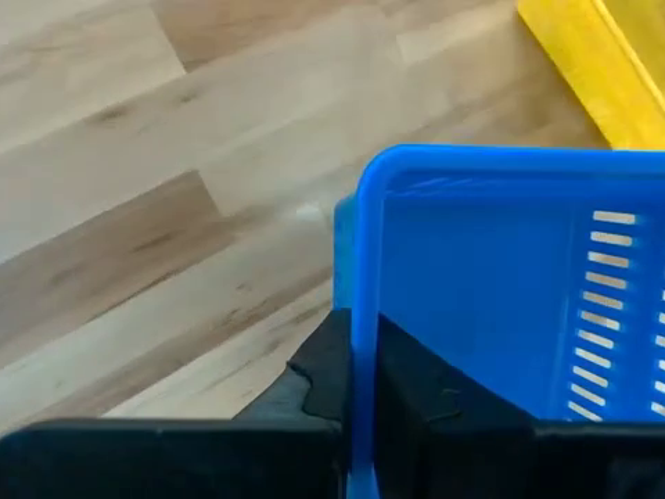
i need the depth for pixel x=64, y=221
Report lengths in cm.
Estimated at 21.4 cm.
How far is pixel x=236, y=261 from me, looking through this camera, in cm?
Pixel x=236, y=261 sits about 24.2 cm away.
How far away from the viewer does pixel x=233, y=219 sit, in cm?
That's 24.0 cm.
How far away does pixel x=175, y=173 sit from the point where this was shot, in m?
Around 0.230 m.
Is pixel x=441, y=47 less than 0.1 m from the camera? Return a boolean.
false
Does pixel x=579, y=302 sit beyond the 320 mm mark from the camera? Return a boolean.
false
